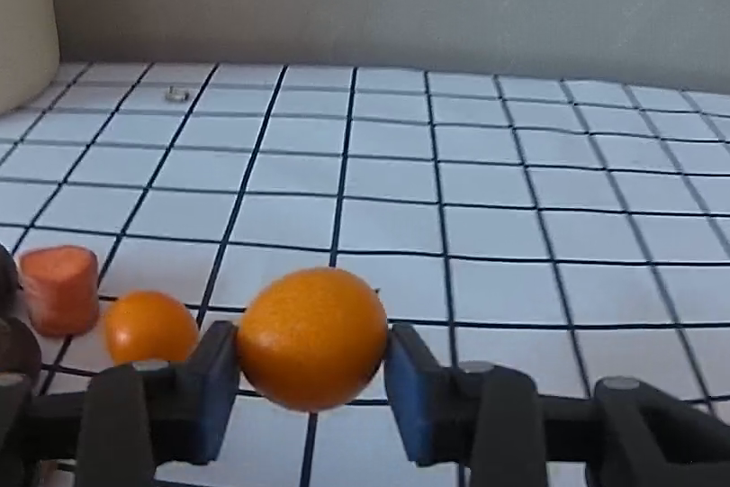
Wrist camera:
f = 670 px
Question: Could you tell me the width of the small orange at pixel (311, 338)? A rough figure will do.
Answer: 32 mm wide.

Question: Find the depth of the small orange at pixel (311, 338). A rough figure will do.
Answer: About 130 mm from the camera.

